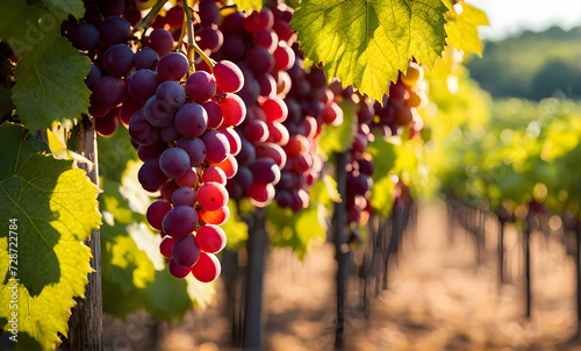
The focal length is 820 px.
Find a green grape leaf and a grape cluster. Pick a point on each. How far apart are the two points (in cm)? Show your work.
Green grape leaf: at (51, 86), depth: about 50.2 cm
Grape cluster: at (187, 157), depth: about 51.2 cm
Difference in the image plane: about 9.2 cm
Depth difference = 51.2 - 50.2 = 1.0 cm
Distance = sqrt(difference in the image plane^2 + depth difference^2) = sqrt(9.2^2 + 1.0^2) = 9.3 cm
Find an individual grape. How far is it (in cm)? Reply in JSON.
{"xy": [180, 221], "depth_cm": 50.4}
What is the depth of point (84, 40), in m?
0.526
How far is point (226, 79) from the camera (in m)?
0.527
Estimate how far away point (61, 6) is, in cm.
47.2
